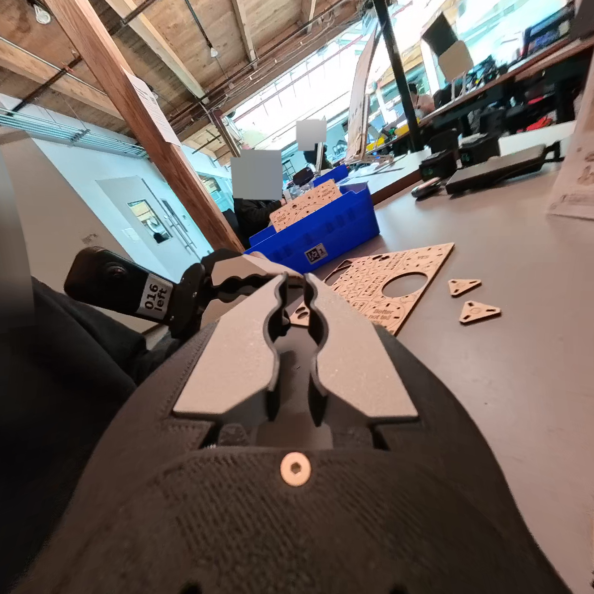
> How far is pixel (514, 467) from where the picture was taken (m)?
Approximately 0.122 m.
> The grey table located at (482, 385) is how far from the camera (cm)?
Approximately 16.1 cm.
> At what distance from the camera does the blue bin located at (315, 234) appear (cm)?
Approximately 48.1 cm.
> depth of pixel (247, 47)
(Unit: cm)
Approximately 439.8 cm.
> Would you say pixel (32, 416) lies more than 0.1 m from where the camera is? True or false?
True.
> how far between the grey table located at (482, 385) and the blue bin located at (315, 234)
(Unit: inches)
Approximately 14.8 in.
